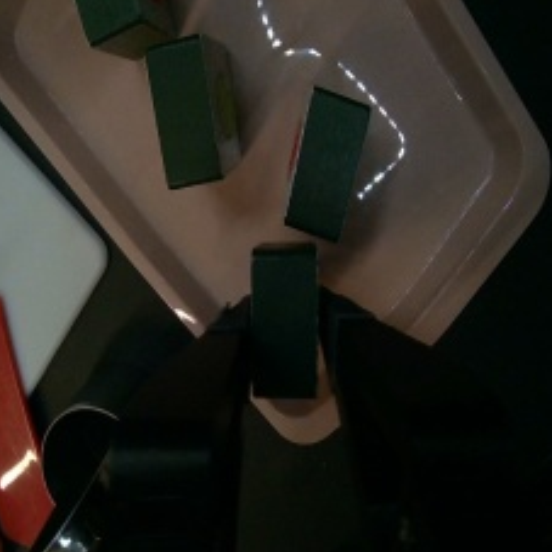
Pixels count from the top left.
Find the depth of pixel (x=348, y=278). No need to be exact.
=> 18 centimeters
What's the depth to the pink tray at (x=477, y=176)? No need to be exact.
=> 16 centimeters
how far away is pixel (x=329, y=188) from the camera in this shot
No need to be exact.
=> 13 centimeters
How far is pixel (x=307, y=271) from me, looking through this camera? No need to be exact.
=> 11 centimeters
checking depth order, pixel (x=378, y=387) or pixel (x=66, y=475) nearer the camera?
=> pixel (x=378, y=387)
closest to cam between pixel (x=161, y=417) and pixel (x=88, y=13)?
=> pixel (x=161, y=417)
How much is the distance from the pink tray at (x=477, y=176) to pixel (x=161, y=417)? No need to be exact.
=> 15 centimeters
